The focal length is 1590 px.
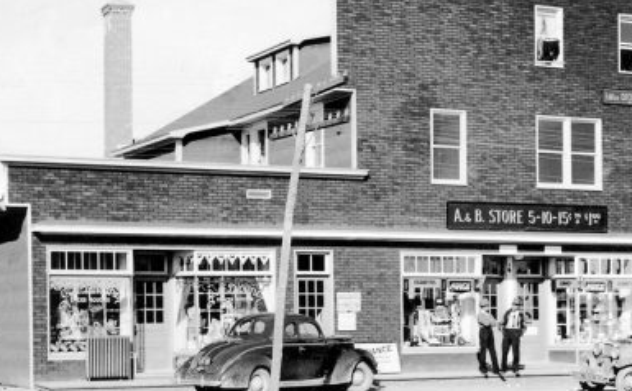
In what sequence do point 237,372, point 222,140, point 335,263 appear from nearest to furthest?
point 237,372 → point 335,263 → point 222,140

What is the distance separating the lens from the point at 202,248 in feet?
116

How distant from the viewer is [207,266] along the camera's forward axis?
1400 inches

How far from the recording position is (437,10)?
38.4m

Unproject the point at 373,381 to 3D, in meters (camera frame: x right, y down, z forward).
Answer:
(1.17, 3.80, 32.53)

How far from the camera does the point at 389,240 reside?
37489mm

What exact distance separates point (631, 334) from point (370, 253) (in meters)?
7.96

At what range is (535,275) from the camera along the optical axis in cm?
3971

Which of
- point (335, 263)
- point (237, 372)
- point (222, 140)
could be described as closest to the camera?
point (237, 372)

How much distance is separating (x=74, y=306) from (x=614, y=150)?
14.9 m

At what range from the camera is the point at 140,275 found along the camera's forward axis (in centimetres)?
3511

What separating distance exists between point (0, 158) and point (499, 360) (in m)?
14.0

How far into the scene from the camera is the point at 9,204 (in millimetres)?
33132

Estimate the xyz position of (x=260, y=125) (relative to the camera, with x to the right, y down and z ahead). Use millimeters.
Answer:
(-1589, -1989, 45504)

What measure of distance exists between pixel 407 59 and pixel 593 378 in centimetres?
991

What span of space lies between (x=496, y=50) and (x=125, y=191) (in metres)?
10.3

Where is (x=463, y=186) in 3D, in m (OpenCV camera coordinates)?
(3.59, -0.22, 38.66)

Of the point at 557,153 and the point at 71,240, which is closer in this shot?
the point at 71,240

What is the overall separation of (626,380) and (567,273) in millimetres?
9226

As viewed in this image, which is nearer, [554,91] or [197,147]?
[554,91]

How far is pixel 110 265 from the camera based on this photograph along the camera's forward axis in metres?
34.4

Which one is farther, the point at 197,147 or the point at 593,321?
the point at 197,147

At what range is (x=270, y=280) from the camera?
118 feet
